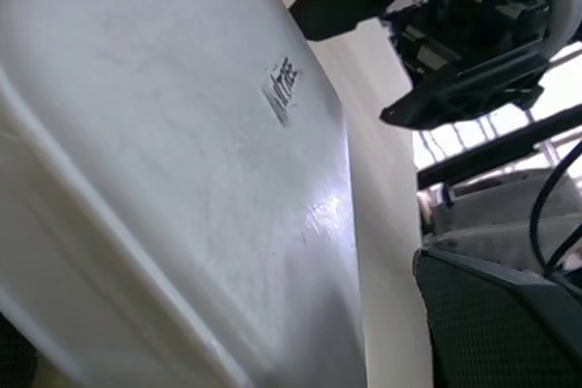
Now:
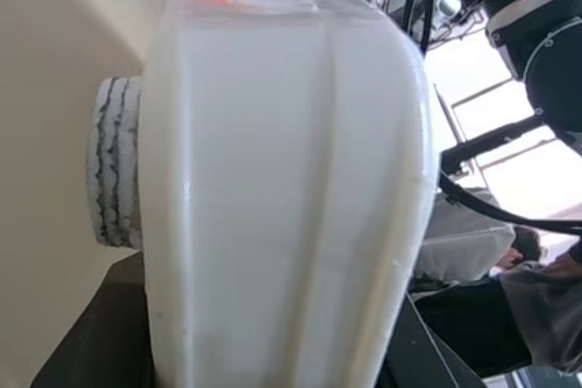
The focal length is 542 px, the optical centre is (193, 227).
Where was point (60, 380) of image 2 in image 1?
on the gripper
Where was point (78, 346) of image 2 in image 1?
on the gripper
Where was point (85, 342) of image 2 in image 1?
on the gripper
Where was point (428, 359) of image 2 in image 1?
on the gripper
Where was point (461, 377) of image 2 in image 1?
on the gripper
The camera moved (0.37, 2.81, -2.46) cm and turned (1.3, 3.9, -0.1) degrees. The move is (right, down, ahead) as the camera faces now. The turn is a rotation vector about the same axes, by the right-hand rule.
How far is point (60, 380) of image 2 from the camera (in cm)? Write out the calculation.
Match in image 1: it moves with the camera, so can't triangulate
Estimated depth: about 6.0 cm
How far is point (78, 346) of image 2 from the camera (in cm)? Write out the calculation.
Match in image 1: it moves with the camera, so can't triangulate
Estimated depth: about 6.4 cm
